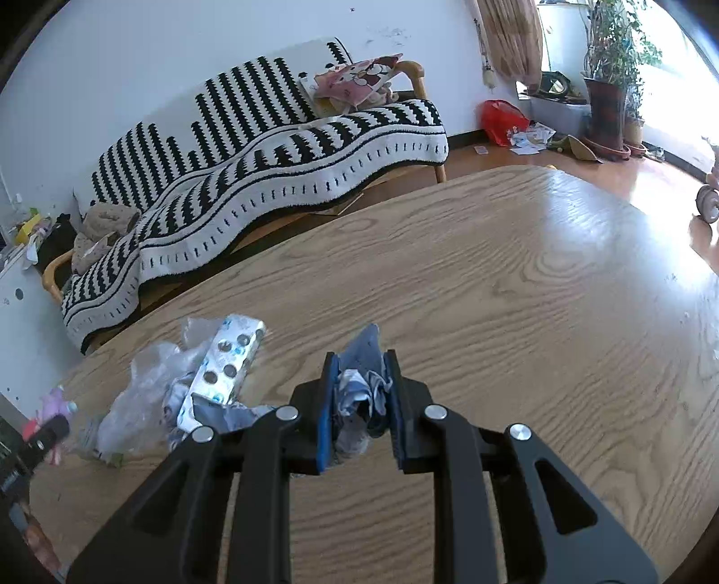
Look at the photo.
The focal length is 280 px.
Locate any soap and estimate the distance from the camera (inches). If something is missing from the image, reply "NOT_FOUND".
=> NOT_FOUND
Distance of the spot at pixel (506, 132) from camera < 100 in?
=> yes
